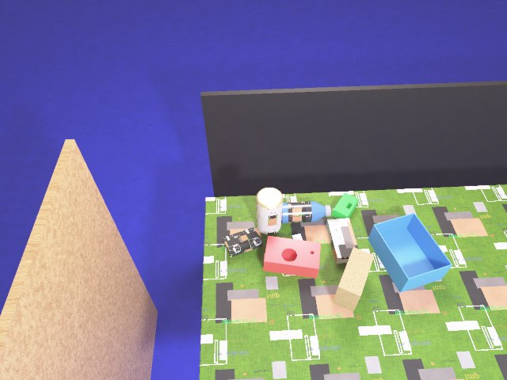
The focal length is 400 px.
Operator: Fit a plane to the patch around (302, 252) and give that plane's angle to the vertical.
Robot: 90°
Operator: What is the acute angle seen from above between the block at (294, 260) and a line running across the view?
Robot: 9°
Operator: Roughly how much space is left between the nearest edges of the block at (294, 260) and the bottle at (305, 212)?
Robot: 61 millimeters
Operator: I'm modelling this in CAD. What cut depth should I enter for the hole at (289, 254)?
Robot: 25 millimeters
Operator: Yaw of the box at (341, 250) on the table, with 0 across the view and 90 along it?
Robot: 85°
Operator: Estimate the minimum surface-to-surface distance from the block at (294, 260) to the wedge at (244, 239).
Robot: 13 millimeters
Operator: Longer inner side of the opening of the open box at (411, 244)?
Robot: 151 millimeters
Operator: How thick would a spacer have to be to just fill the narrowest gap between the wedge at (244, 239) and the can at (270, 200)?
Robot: 8 millimeters
